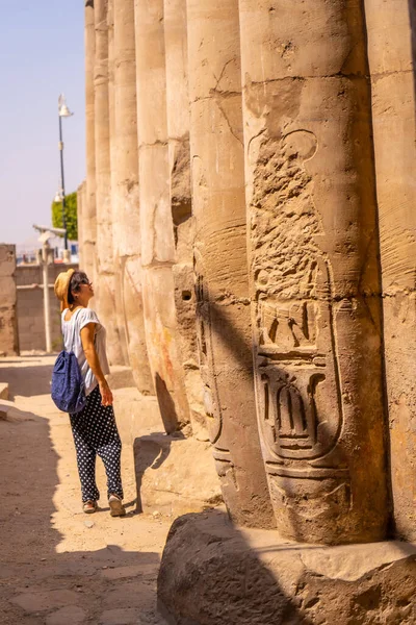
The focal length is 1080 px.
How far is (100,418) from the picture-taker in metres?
7.17

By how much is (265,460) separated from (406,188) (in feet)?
4.10

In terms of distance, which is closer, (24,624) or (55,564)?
(24,624)

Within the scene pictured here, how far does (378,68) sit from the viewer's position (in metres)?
4.29

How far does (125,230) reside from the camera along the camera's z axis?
1135 cm

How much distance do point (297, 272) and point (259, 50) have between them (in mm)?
924

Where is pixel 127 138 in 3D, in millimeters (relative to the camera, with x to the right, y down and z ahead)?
(-840, -1816, 11211)

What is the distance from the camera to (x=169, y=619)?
14.9 ft

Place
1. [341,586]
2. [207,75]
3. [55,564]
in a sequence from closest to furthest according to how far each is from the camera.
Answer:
[341,586], [207,75], [55,564]

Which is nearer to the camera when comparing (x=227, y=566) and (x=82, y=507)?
(x=227, y=566)

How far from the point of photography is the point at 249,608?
4156mm

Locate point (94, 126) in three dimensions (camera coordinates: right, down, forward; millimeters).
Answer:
(-1702, -2775, 16078)

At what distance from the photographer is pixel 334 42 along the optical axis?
14.0 feet

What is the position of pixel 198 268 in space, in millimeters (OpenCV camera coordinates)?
(-44, -197, 4793)

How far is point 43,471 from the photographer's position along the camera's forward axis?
891 cm

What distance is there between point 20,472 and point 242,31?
5.31 m

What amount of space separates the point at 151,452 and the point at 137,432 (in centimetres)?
178

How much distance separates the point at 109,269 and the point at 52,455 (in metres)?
4.76

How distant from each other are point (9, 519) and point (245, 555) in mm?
3255

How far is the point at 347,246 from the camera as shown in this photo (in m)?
4.25

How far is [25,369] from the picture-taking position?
1834cm

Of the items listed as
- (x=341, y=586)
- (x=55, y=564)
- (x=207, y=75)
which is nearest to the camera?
(x=341, y=586)
